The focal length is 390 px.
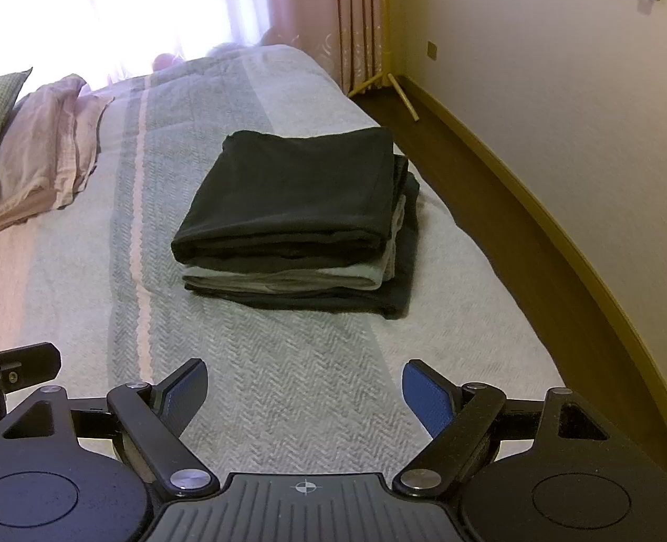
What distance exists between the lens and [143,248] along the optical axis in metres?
0.565

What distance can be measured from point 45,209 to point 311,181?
0.599 metres

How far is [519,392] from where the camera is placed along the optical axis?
1.294 ft

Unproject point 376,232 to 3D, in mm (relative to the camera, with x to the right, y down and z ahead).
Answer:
(45, -40, 407)

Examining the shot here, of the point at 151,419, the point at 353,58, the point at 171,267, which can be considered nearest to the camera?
the point at 151,419

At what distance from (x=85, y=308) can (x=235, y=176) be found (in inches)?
11.96

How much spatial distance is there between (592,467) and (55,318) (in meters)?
0.651

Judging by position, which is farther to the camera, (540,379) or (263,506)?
(540,379)

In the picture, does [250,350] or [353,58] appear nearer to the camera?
[250,350]

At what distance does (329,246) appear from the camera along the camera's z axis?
43.8cm

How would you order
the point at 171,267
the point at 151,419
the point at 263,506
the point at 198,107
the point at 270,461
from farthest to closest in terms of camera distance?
the point at 198,107 > the point at 171,267 > the point at 270,461 > the point at 151,419 > the point at 263,506

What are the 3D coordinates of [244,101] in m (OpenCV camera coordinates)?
(-0.195, -0.383, 0.810)

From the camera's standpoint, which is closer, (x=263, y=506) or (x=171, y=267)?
(x=263, y=506)

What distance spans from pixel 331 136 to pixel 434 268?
9.36 inches

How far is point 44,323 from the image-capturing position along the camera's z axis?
48.8 cm

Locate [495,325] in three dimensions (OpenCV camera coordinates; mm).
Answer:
(199, 67, 448)

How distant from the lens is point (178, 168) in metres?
0.682

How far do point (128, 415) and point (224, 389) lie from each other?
0.371 metres

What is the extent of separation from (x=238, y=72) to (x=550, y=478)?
3.468ft

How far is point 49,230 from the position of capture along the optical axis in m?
0.614

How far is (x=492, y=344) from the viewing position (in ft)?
1.423

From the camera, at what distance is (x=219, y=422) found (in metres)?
0.393

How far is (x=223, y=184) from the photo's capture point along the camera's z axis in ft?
1.670
